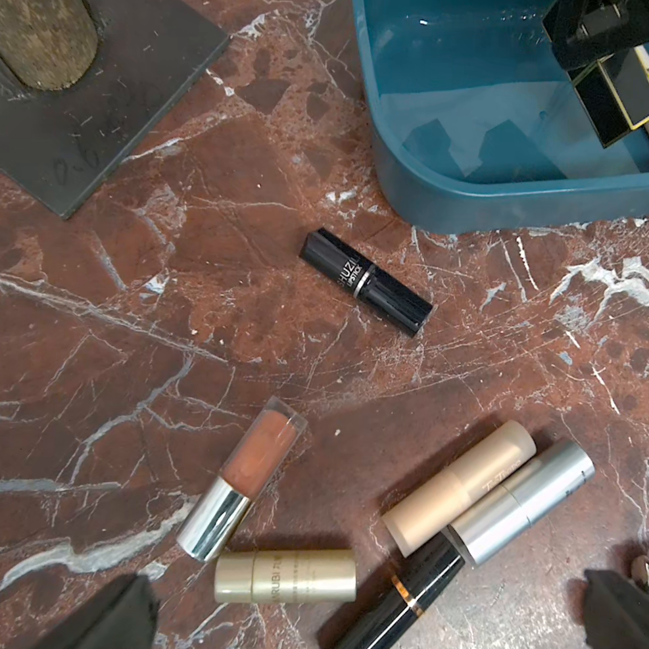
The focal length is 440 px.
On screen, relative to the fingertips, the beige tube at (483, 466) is higher.
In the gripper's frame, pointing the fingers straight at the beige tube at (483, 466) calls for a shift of 2.3 inches right and 2.4 inches down.
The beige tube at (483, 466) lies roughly 5.4 inches from the fingertips.
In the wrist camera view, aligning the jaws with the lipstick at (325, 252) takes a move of 0.8 inches left and 0.9 inches up.
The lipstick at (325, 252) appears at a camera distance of 9.2 inches.
